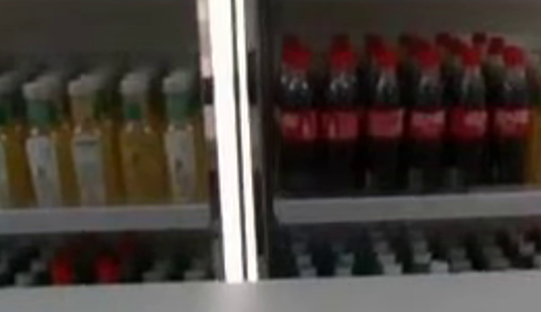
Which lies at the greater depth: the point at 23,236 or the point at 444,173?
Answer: The farther one is the point at 23,236.
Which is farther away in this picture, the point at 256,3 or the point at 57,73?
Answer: The point at 57,73 sits farther back.
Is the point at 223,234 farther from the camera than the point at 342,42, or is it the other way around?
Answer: The point at 342,42 is farther.
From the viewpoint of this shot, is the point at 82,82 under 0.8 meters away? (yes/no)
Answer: No
